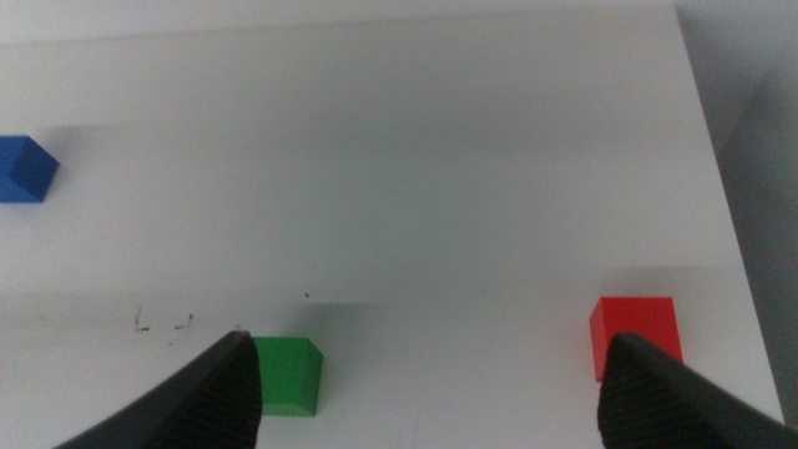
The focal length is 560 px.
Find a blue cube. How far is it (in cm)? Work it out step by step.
Pixel: (29, 166)
Endpoints: (29, 137), (29, 201)
Size in pixels = 201 − 137 = 64 px
Physical size ≈ 6.2 cm
Depth = focal length × physical size ÷ size in pixels = 560 × 6.2 ÷ 64 = 54.2 cm
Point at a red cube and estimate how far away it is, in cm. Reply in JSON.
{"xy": [644, 316], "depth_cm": 39.2}
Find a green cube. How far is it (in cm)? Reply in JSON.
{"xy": [289, 356], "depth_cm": 40.3}
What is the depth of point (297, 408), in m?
0.400
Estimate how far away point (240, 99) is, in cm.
59.9
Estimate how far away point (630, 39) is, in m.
0.579
